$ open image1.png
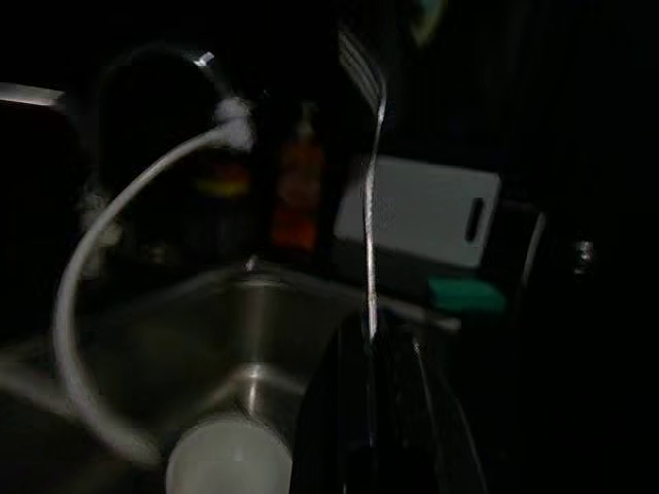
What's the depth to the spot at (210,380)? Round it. 60 cm
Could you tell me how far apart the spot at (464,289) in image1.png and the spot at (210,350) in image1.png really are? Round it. 38 cm
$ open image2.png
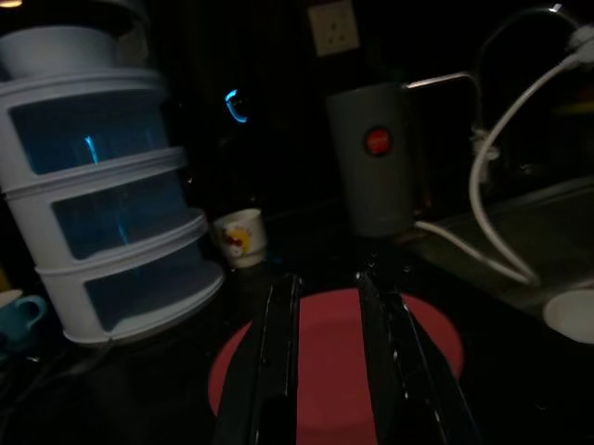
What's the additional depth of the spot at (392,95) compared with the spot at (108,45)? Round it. 10 cm
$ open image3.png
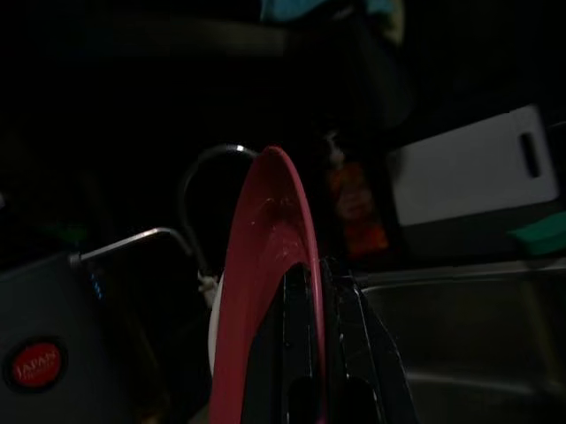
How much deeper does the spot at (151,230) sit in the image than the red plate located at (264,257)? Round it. 19 cm
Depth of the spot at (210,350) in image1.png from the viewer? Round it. 60 cm
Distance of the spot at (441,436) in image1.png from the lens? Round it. 7 cm
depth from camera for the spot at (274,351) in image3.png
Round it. 7 cm
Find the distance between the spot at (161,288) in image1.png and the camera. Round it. 53 cm
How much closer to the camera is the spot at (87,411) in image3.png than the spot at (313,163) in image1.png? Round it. 38 cm
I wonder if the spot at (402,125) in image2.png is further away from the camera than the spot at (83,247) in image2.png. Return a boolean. true
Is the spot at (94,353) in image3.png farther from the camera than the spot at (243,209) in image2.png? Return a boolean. false
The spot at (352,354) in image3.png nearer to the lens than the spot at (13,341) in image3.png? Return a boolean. true
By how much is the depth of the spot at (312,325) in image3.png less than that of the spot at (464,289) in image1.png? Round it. 54 cm
